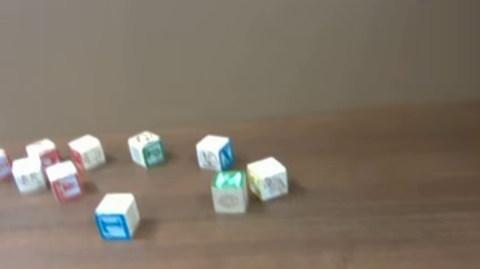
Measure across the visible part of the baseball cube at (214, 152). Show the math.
Real span ≈ 4.2 cm
Opposite edges: (196, 152), (233, 152)
Span in the image = 233 − 196 = 37 px
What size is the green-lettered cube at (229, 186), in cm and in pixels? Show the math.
Real span ≈ 4.1 cm
Opposite edges: (229, 171), (229, 213)
Span in the image = 213 − 171 = 42 px
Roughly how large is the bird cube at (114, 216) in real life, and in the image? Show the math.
Real span ≈ 4.1 cm
Opposite edges: (94, 216), (139, 216)
Span in the image = 139 − 94 = 45 px
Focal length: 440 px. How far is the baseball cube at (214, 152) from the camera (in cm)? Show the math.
Depth = focal length × real span / span in the image = 440 × 4.2 / 37 = 49.9 cm
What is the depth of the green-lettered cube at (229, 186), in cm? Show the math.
Depth = focal length × real span / span in the image = 440 × 4.1 / 42 = 43.0 cm
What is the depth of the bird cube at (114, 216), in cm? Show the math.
Depth = focal length × real span / span in the image = 440 × 4.1 / 45 = 40.1 cm
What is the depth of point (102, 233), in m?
0.414
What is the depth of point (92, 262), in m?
0.388
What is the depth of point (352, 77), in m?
0.604
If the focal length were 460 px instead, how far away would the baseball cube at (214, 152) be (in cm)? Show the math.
Depth = focal length × real span / span in the image = 460 × 4.2 / 37 = 52.2 cm
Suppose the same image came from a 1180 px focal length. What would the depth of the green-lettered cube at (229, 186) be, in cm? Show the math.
Depth = focal length × real span / span in the image = 1180 × 4.1 / 42 = 115.2 cm
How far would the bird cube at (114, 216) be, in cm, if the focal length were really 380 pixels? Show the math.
Depth = focal length × real span / span in the image = 380 × 4.1 / 45 = 34.6 cm
